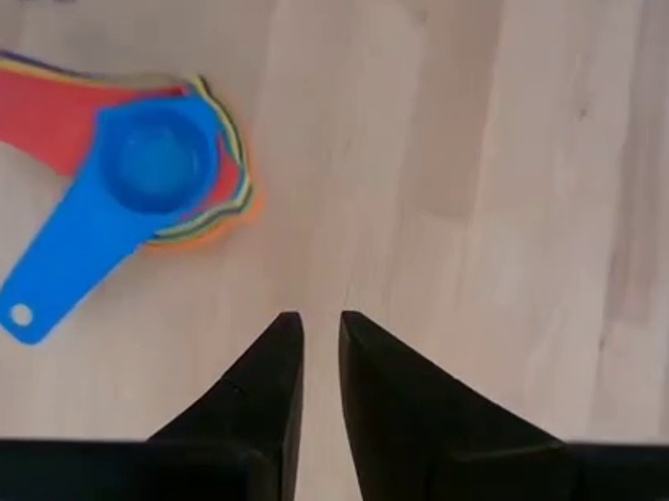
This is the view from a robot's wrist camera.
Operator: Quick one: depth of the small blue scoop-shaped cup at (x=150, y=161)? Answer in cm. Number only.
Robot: 23.0
